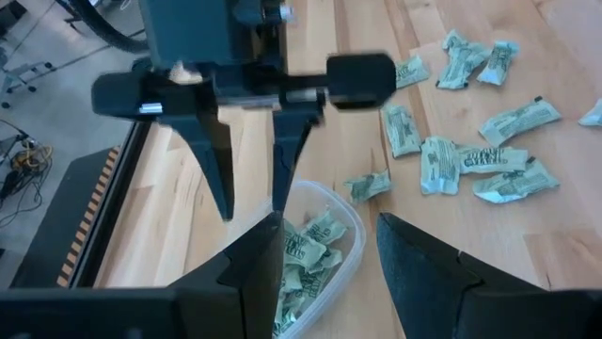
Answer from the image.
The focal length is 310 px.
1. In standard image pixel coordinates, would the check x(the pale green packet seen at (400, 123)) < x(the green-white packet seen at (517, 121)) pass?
yes
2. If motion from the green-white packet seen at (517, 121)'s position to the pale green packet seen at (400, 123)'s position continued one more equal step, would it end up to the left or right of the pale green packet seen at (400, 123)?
left
